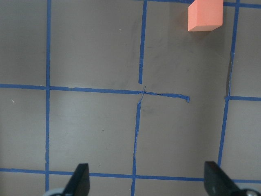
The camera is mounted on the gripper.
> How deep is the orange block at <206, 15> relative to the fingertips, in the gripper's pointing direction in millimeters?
About 292 millimetres along the axis.
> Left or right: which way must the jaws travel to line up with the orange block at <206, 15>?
Right, as far as I can tell.
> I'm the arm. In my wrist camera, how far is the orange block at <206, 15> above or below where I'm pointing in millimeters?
Offset is 216 millimetres up.
